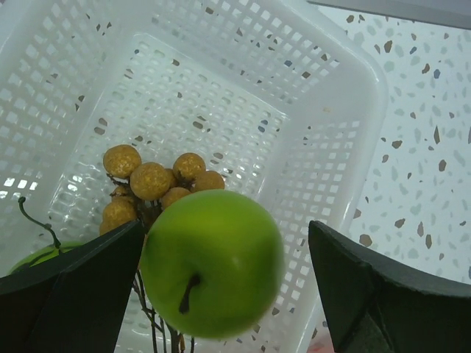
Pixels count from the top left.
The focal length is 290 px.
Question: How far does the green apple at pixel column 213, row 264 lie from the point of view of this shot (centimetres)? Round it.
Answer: I'd estimate 12 centimetres.

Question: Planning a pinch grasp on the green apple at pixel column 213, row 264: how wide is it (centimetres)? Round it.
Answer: Somewhere near 7 centimetres.

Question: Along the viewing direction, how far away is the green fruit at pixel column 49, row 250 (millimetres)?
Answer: It's about 199 millimetres away.

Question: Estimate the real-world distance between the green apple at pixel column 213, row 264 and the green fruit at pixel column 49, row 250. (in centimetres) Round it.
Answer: About 15 centimetres, straight-line.

